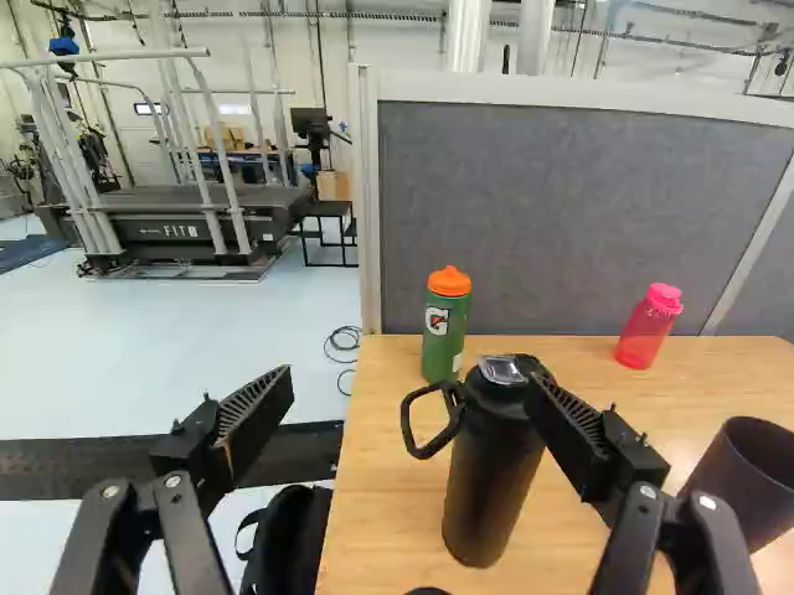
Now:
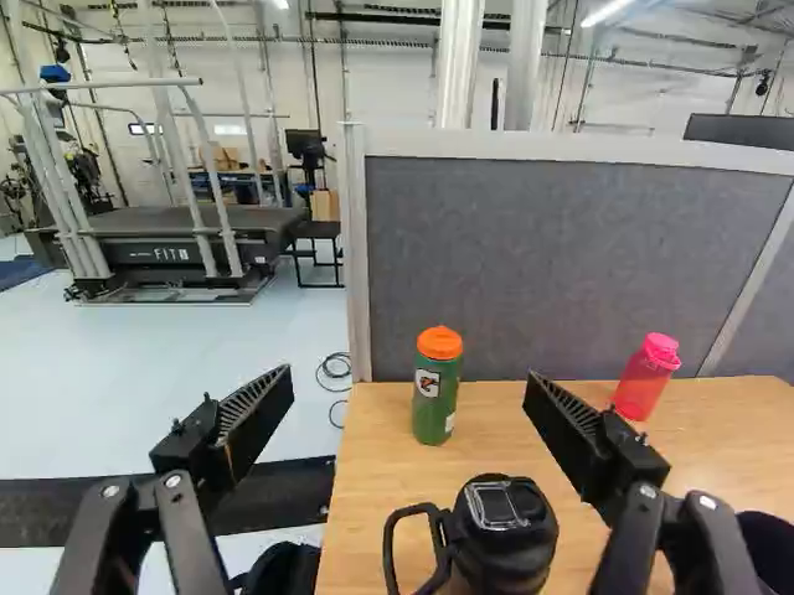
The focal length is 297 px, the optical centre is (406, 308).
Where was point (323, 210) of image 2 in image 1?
[329, 190]
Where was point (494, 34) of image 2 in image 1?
[504, 7]
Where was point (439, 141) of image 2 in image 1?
[451, 85]
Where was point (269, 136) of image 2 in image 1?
[275, 117]
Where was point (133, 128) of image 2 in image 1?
[139, 108]
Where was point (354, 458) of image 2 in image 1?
[366, 394]
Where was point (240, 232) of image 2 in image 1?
[247, 209]
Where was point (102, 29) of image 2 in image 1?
[106, 5]
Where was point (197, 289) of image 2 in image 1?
[207, 266]
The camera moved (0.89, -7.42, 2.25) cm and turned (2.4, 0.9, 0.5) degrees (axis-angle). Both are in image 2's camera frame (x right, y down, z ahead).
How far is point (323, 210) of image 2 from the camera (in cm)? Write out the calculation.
Same point in image 1: (329, 190)
Lens distortion: small
Without the rotation = (329, 190) rotated by (-2.4, -0.9, -0.5) degrees = (324, 204)
Disparity in y = 204 − 210 = -6 px, too small to triangulate
Depth ≈ 426.9 cm
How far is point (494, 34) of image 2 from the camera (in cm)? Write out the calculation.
Same point in image 1: (504, 7)
Lens distortion: small
Without the rotation = (504, 7) rotated by (-2.4, -0.9, -0.5) degrees = (493, 32)
Disparity in y = 32 − 34 = -2 px, too small to triangulate
Depth ≈ 418.5 cm
